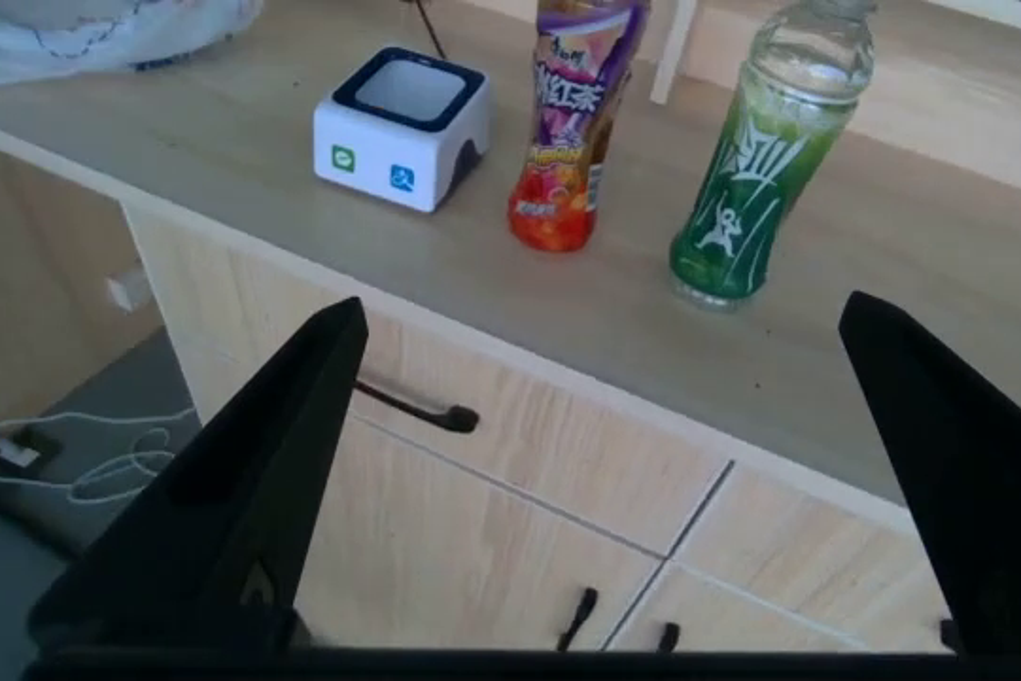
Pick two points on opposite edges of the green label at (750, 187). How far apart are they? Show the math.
Actual span ≈ 5.2 cm
Endpoints: (711, 167), (791, 209)
Apparent span = √((791 − 711)² + (209 − 167)²) = 90 px
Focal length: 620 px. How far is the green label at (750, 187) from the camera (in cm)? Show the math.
Distance = focal length × actual span / apparent span = 620 × 5.2 / 90 = 35.8 cm
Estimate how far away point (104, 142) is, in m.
0.456
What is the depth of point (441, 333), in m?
0.383
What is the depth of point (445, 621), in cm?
77.3
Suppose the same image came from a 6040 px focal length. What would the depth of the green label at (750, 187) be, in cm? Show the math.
Distance = focal length × actual span / apparent span = 6040 × 5.2 / 90 = 349.0 cm
